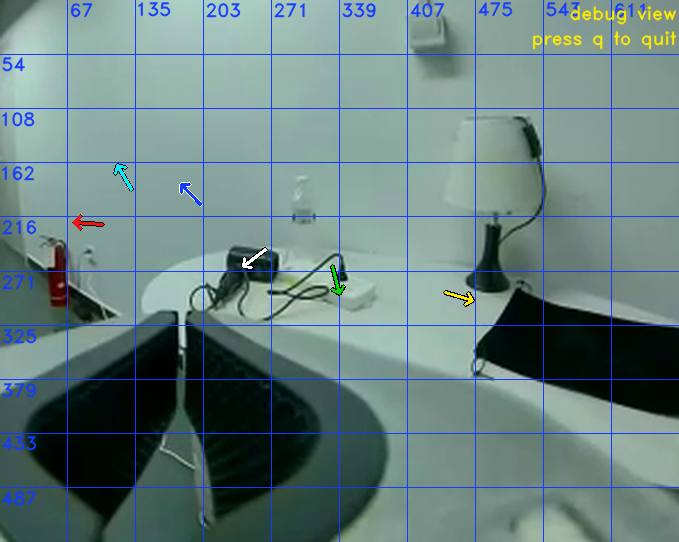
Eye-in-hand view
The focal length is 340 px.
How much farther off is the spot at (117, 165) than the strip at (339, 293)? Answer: 1.9ft
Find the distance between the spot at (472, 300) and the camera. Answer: 2.6ft
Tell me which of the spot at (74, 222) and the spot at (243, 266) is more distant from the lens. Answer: The spot at (74, 222)
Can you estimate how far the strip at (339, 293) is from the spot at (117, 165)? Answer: 4.2ft
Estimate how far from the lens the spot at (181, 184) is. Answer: 4.0ft
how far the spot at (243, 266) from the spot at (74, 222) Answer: 5.2ft
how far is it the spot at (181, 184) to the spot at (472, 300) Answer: 3.4ft
